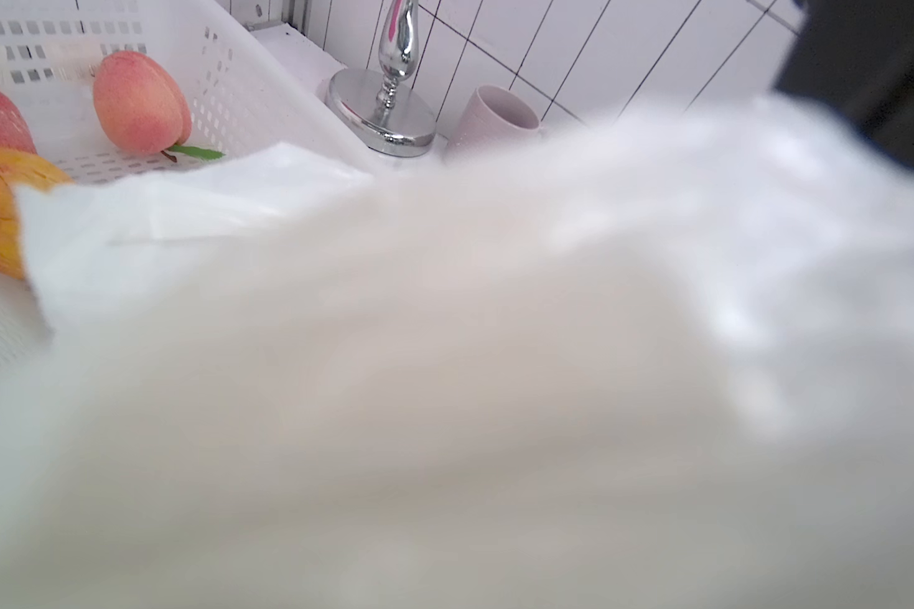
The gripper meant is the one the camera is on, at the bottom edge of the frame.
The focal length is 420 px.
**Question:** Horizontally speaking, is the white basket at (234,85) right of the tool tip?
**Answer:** No.

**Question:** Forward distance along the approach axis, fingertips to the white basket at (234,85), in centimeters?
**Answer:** 36.6 cm.

